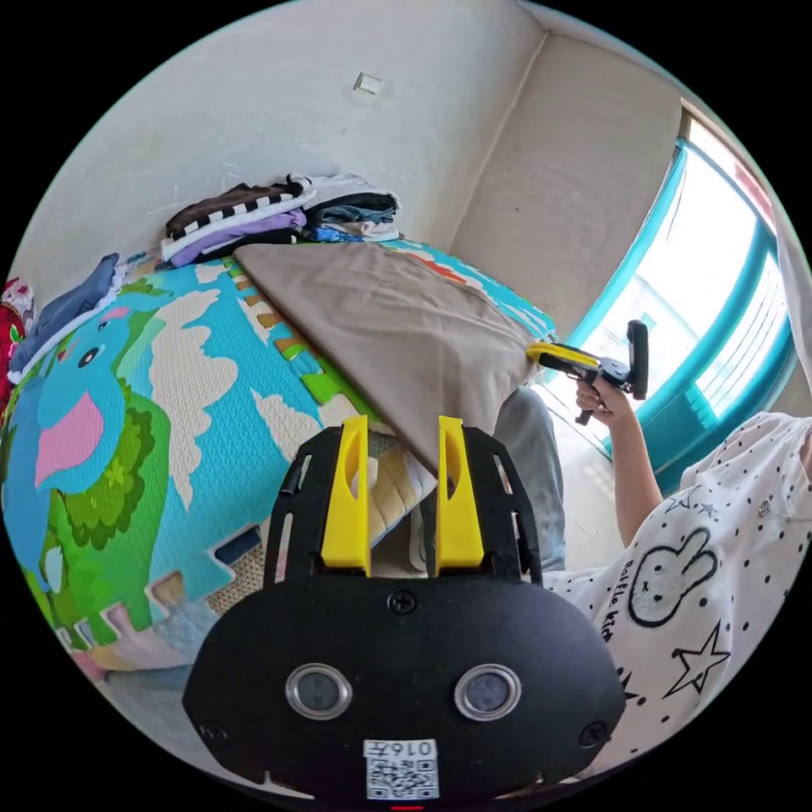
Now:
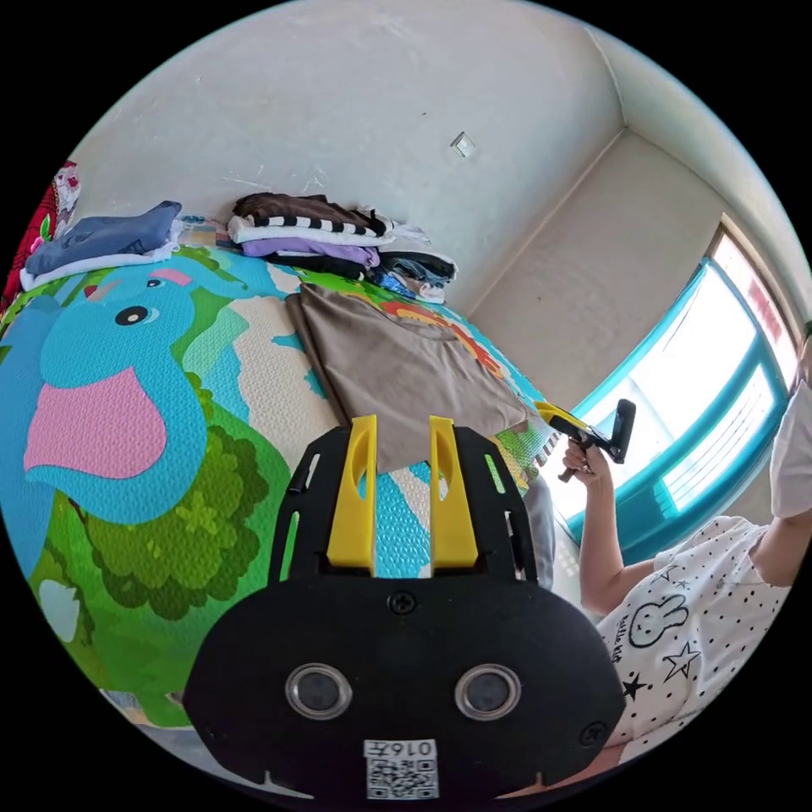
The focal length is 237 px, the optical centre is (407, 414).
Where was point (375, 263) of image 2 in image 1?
[302, 222]
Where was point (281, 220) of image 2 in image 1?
[195, 224]
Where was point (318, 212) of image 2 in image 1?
[230, 201]
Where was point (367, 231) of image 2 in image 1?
[283, 196]
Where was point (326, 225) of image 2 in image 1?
[239, 209]
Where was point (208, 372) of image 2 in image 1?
[131, 372]
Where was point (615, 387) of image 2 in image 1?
[624, 289]
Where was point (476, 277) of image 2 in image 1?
[442, 203]
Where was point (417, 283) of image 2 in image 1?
[356, 225]
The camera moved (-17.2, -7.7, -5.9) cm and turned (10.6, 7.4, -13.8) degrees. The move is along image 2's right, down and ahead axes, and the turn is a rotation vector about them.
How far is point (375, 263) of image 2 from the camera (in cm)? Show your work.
Same point in image 1: (302, 222)
Lens distortion: too large to triangulate
Estimated depth ≈ 72.3 cm
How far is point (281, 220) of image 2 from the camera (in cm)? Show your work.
Same point in image 1: (195, 224)
Lens distortion: too large to triangulate
Estimated depth ≈ 45.8 cm
